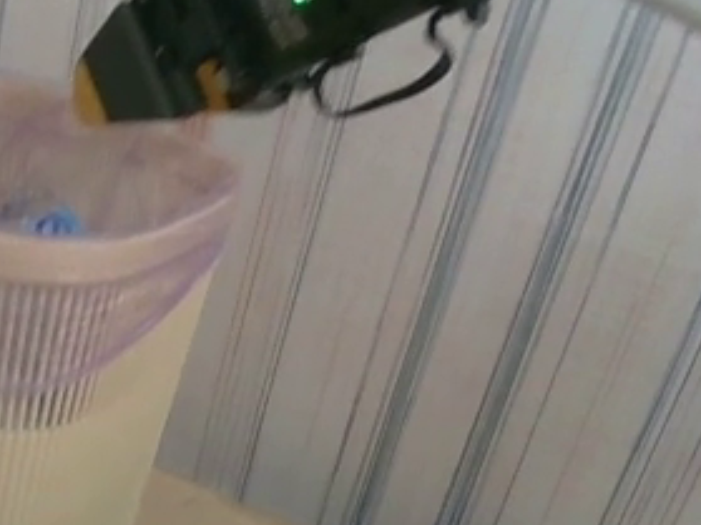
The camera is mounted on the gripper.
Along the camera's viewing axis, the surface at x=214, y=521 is 76 cm out.
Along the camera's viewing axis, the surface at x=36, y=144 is 63 cm out.
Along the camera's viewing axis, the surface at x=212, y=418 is 86 cm out.
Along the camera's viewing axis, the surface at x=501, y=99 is 73 cm out.
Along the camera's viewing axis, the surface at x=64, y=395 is 46 cm out.
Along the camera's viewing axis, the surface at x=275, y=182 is 79 cm out.
